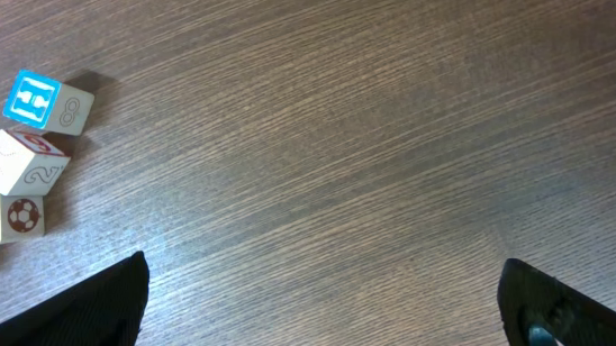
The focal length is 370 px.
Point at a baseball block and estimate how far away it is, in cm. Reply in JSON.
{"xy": [6, 217], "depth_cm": 21.3}
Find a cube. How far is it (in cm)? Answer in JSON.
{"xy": [46, 105], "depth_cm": 21.6}
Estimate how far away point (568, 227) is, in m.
0.212
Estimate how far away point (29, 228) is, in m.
0.227
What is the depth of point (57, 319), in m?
0.064
